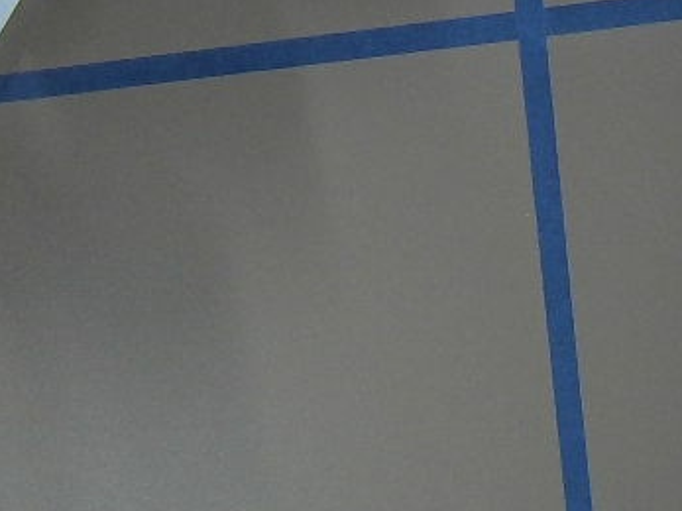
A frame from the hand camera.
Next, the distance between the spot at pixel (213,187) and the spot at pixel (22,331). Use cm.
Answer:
Around 9.2 cm.
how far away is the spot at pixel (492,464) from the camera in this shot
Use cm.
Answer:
That's 34.2 cm.
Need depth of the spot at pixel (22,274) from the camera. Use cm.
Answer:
Around 35.6 cm.
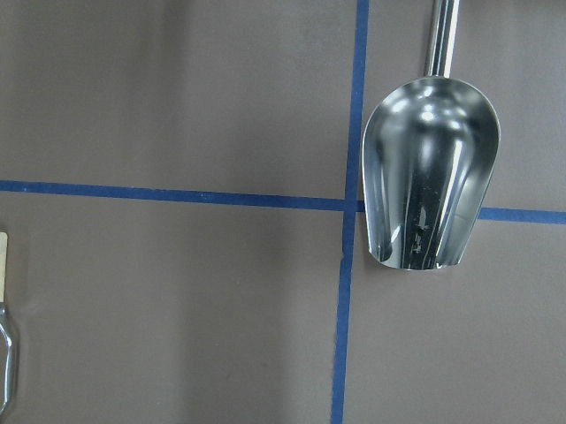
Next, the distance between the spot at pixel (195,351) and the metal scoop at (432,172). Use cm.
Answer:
Around 24.2 cm.
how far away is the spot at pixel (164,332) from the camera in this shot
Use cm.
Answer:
That's 35.3 cm.
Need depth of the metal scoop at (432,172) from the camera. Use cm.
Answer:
Around 30.4 cm.
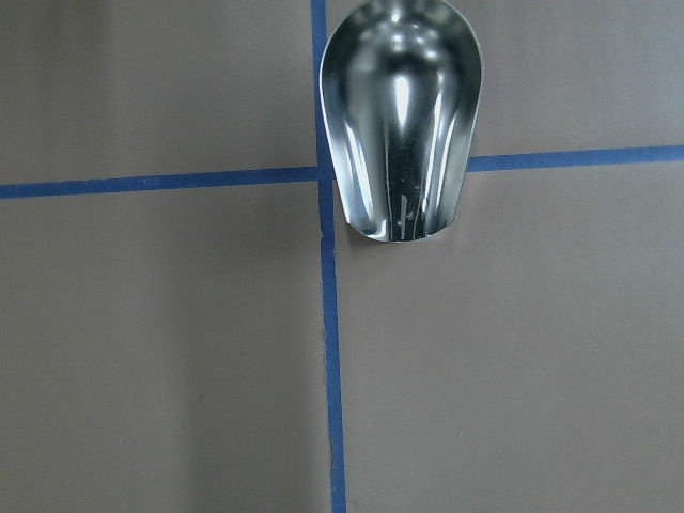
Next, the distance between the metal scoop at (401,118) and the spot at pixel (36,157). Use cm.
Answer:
Around 26.0 cm.
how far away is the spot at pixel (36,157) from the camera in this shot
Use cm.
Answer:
That's 35.2 cm.
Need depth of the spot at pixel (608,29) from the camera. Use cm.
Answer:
Around 32.7 cm.
